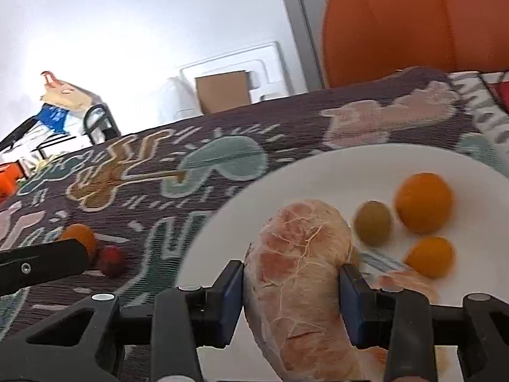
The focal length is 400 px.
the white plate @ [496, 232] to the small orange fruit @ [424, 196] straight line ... 0.049 m.
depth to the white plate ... 0.203 m.
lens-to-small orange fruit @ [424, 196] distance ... 0.231 m.
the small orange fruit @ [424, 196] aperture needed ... 0.037 m.
